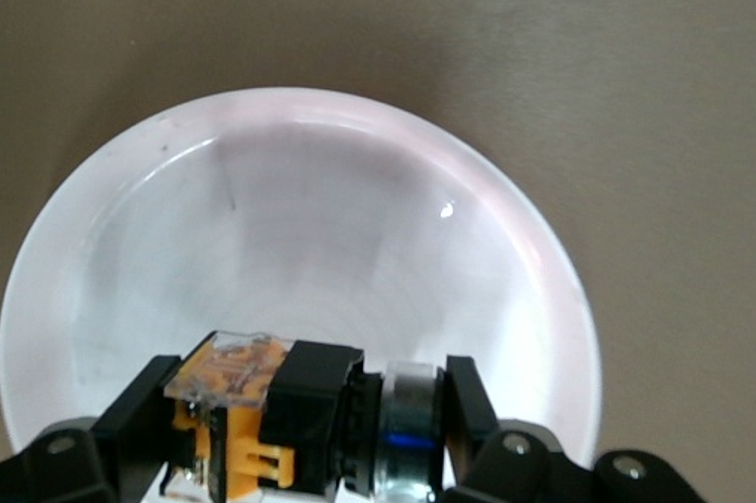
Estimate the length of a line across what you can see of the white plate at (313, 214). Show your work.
Real size ≈ 17.1 cm
Opposite edges: (16, 265), (577, 279)
Size in pixels = sqrt((577 - 16)^2 + (279 - 265)^2) = 561 px
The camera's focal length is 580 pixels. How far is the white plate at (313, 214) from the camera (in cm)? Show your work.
Distance from the camera = focal length * real size / size in pixels = 580 * 17.1 / 561 = 17.7 cm
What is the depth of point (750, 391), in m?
0.19
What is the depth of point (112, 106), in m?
0.19
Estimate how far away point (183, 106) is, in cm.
16.8
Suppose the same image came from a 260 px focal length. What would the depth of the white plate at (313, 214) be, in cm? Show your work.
Distance from the camera = focal length * real size / size in pixels = 260 * 17.1 / 561 = 7.9 cm
